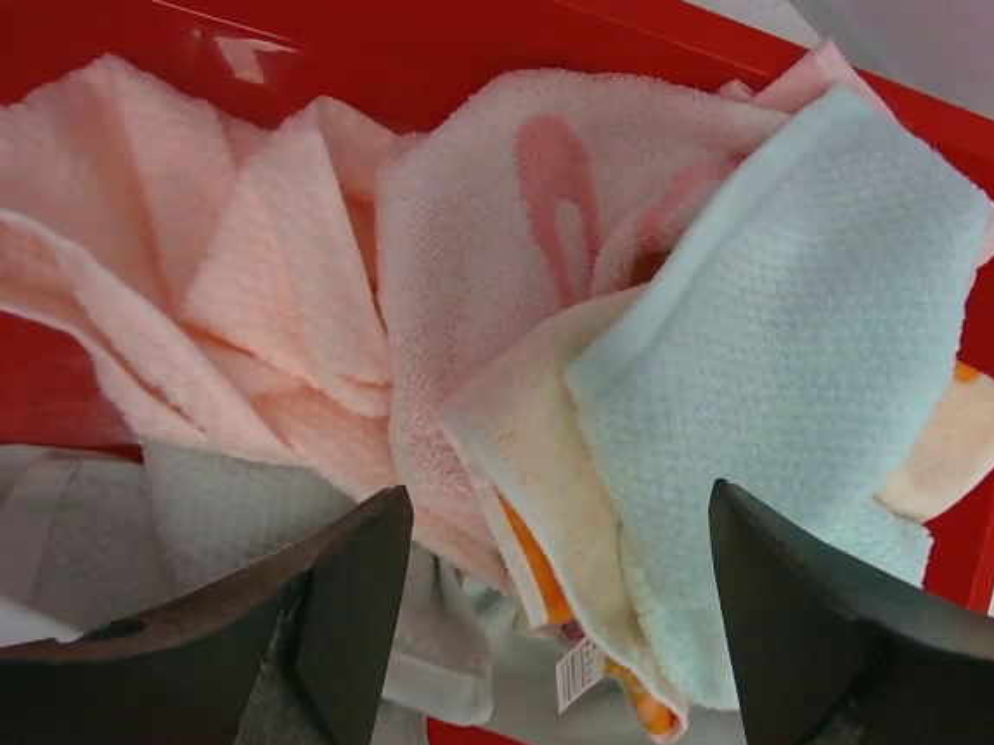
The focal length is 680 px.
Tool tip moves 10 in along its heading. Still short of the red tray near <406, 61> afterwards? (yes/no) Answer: No
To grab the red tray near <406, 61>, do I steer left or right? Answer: Left
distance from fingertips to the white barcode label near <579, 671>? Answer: Around 4.3 in
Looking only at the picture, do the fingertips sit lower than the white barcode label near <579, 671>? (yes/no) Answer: No
